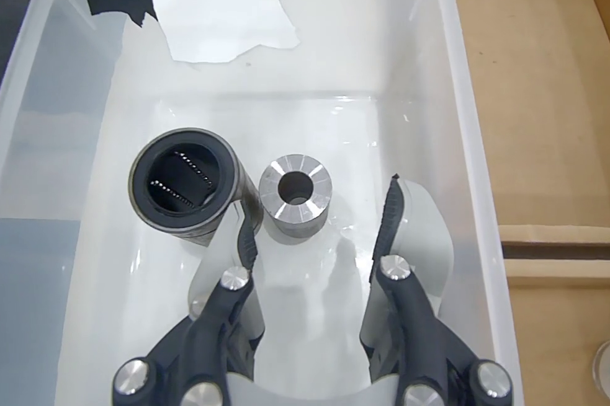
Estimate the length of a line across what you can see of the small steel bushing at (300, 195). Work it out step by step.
Real size: about 3.7 cm
Endpoints: (259, 195), (331, 195)
Apparent size = 331 - 259 = 72 px
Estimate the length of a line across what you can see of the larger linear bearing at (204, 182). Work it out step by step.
Real size: about 5.2 cm
Endpoints: (132, 203), (244, 171)
Apparent size = sqrt((244 - 132)^2 + (203 - 171)^2) = 116 px
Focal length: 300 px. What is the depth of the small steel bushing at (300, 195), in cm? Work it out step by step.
Depth = focal length * real size / apparent size = 300 * 3.7 / 72 = 15.4 cm
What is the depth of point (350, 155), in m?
0.217
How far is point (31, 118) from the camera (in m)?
0.125
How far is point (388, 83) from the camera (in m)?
0.211
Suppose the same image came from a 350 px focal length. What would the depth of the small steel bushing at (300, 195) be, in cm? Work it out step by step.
Depth = focal length * real size / apparent size = 350 * 3.7 / 72 = 18.0 cm
